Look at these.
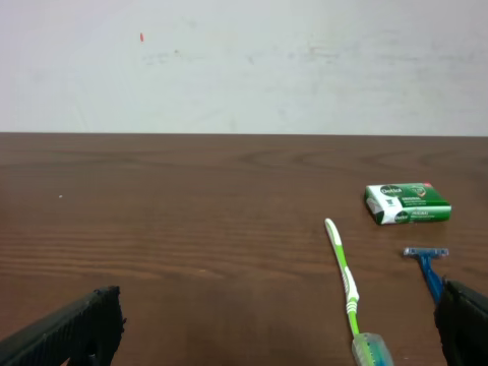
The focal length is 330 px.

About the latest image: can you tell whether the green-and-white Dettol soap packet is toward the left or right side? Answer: Right.
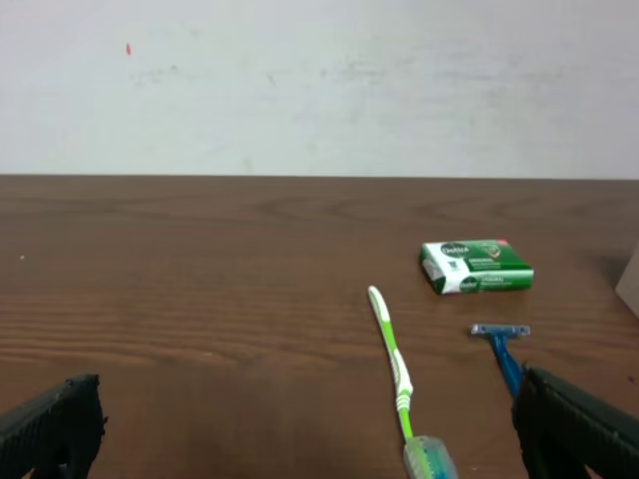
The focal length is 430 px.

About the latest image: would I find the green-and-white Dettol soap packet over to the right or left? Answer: Right.
